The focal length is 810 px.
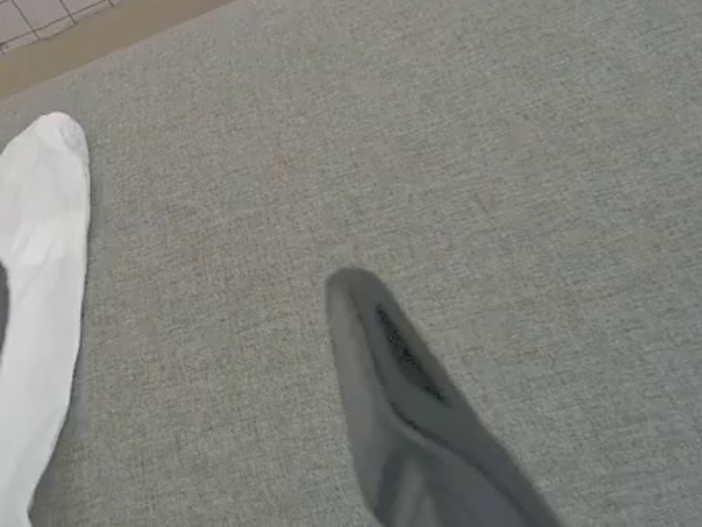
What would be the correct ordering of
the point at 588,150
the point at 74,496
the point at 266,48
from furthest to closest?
1. the point at 266,48
2. the point at 588,150
3. the point at 74,496

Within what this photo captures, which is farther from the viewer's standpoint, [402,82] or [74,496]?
[402,82]

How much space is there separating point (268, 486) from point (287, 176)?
11.5cm

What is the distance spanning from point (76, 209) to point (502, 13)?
0.179 m

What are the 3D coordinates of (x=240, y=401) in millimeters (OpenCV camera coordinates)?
(-34, 43, 250)

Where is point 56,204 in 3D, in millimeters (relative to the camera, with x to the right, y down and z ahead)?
(-116, -23, 307)

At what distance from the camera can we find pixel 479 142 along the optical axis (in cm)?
28.8

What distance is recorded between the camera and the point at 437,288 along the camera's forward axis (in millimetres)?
260

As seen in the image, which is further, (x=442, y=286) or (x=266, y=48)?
(x=266, y=48)

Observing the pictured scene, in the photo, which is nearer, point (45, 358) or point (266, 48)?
point (45, 358)

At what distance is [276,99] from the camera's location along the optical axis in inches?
12.80

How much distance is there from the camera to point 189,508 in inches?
9.28

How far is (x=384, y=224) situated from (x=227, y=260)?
5.4cm

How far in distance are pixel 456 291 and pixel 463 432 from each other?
0.575 feet

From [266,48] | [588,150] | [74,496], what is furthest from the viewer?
[266,48]

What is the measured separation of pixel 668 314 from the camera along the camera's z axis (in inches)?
9.67

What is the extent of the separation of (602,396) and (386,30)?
17.0 centimetres

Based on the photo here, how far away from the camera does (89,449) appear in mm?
251

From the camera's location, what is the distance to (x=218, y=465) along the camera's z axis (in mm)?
241

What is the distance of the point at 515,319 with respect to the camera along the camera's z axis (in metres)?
0.250

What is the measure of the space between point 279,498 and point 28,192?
168mm

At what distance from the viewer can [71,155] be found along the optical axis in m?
0.318

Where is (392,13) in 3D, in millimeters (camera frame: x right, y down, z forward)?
(17, -103, 341)
